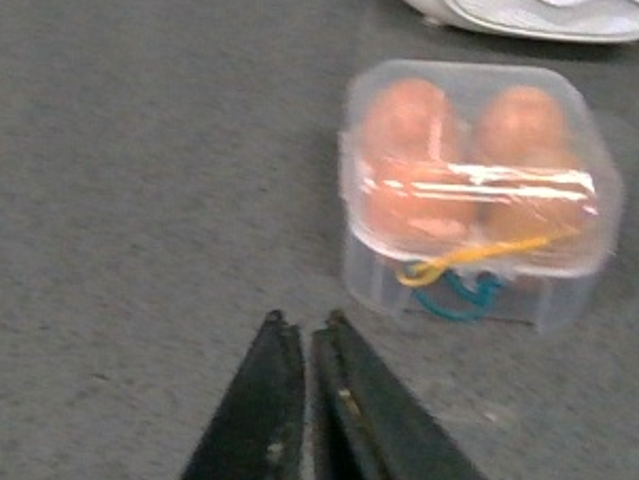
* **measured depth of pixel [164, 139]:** 0.421 m
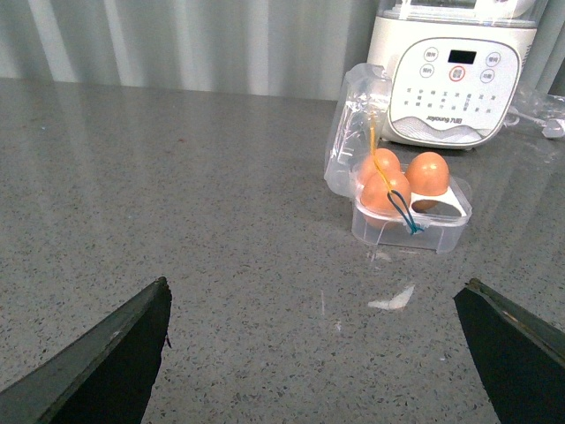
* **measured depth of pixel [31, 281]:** 0.263 m
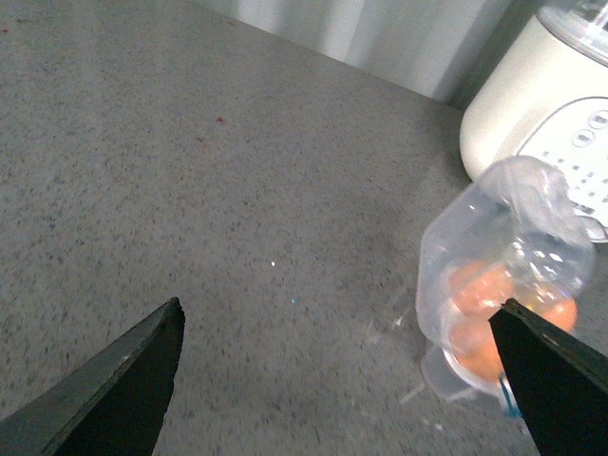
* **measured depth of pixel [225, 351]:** 0.229 m
